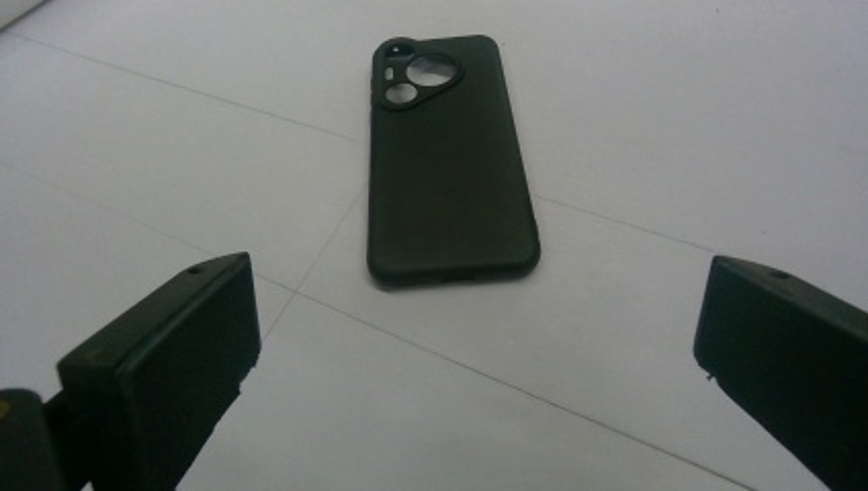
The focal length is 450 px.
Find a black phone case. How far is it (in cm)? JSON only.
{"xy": [451, 209], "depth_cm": 21.2}
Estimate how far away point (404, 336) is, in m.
0.19
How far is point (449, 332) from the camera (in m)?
0.19
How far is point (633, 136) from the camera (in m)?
0.24
